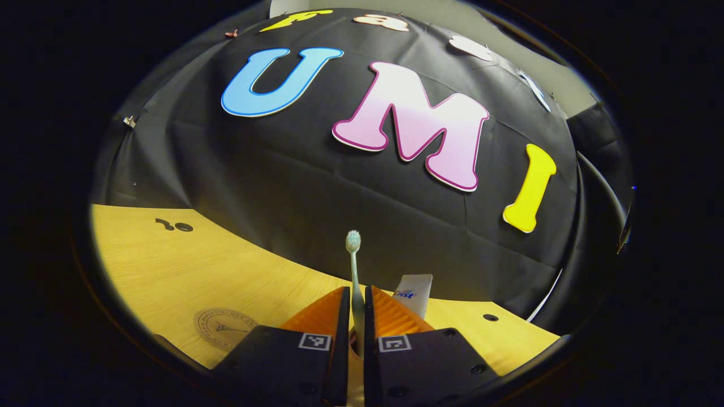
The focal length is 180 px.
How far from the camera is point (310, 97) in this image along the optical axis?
33.8 cm

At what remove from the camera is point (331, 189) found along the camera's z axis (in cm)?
37.7

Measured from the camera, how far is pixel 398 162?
14.77 inches

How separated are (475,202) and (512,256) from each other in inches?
11.30

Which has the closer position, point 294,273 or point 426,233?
point 294,273

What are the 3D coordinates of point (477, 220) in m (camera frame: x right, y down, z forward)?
(0.297, 0.035, 0.395)

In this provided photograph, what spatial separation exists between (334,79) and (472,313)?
768 millimetres

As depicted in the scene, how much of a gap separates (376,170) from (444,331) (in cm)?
35.3

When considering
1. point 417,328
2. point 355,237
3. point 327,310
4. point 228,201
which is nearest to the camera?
point 417,328

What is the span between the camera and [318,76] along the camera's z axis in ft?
1.073

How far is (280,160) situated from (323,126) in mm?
126

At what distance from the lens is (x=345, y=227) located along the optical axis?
0.393 m

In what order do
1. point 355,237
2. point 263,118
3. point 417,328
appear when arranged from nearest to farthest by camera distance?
1. point 417,328
2. point 355,237
3. point 263,118

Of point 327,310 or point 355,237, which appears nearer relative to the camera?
point 327,310

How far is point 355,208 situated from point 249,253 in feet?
0.907

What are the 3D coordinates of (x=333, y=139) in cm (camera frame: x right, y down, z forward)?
(-6.1, -16.7, 35.9)

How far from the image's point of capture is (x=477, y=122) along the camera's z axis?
364 millimetres

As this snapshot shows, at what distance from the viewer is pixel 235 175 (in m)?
0.371

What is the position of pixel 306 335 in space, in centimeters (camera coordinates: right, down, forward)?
(-2.5, 6.7, 6.1)

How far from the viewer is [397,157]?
0.374 metres

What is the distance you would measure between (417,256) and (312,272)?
25.1cm

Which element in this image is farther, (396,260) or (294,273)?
(396,260)

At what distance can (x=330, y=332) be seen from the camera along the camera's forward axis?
72mm
